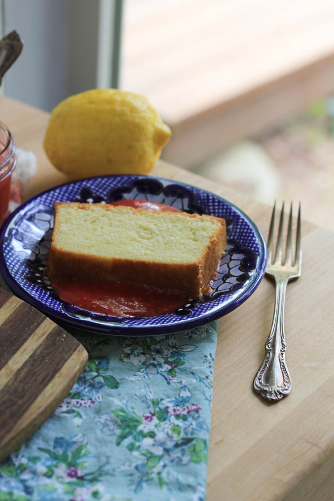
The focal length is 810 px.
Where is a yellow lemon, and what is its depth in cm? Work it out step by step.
Location: (104, 133)
Endpoints: (44, 138), (169, 130)
Apparent size = sqrt((169 - 44)^2 + (138 - 130)^2) = 125 px
True size ≈ 10.1 cm
Depth = focal length * true size / apparent size = 810 * 10.1 / 125 = 65.4 cm
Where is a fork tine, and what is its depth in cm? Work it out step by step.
Location: (298, 243)
Endpoints: (299, 202), (299, 272)
Apparent size = 272 - 202 = 70 px
True size ≈ 5.2 cm
Depth = focal length * true size / apparent size = 810 * 5.2 / 70 = 60.2 cm
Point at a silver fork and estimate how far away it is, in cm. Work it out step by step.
Location: (276, 340)
Endpoints: (271, 400), (283, 202)
Apparent size = sqrt((283 - 271)^2 + (400 - 202)^2) = 198 px
True size ≈ 12.8 cm
Depth = focal length * true size / apparent size = 810 * 12.8 / 198 = 52.4 cm
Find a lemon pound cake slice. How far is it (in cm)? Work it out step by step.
Location: (136, 246)
Endpoints: (53, 240), (220, 253)
Apparent size = sqrt((220 - 53)^2 + (253 - 240)^2) = 168 px
True size ≈ 11.5 cm
Depth = focal length * true size / apparent size = 810 * 11.5 / 168 = 55.4 cm
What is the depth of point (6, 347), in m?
0.485
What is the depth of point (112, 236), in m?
0.569
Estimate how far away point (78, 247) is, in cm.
55.6
